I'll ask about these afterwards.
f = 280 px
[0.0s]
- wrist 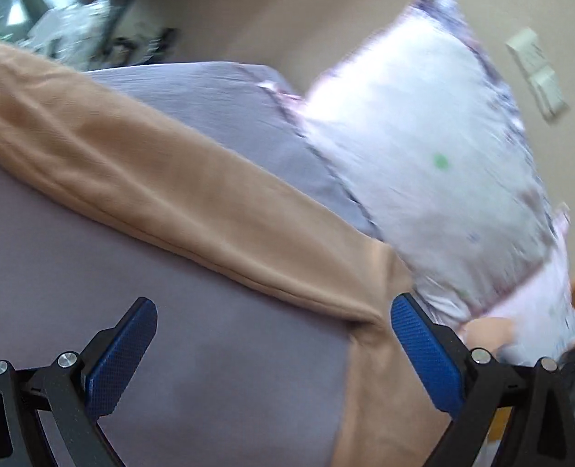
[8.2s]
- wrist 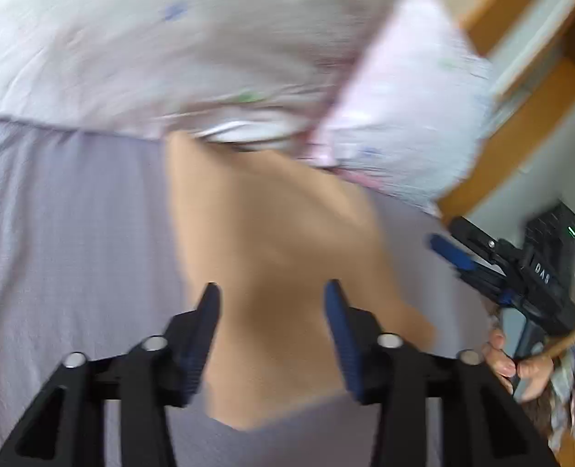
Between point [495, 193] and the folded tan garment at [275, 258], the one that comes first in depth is the folded tan garment at [275, 258].
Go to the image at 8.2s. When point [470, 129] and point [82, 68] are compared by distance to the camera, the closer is point [82, 68].
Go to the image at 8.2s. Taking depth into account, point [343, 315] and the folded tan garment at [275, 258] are 12.5 centimetres apart.
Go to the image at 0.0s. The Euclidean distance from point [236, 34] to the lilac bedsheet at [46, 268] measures 61.7 centimetres.
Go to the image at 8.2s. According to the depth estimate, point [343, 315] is 9.4 centimetres from the camera.
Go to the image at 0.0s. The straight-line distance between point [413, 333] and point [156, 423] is 11.3 centimetres.
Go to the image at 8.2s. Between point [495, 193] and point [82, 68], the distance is 222.3 centimetres.
